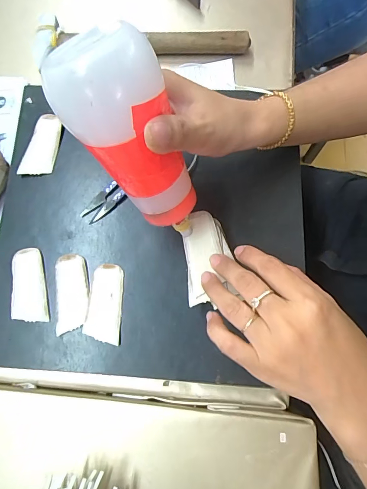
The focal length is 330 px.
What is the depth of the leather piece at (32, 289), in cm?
31.0
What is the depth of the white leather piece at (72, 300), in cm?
30.9
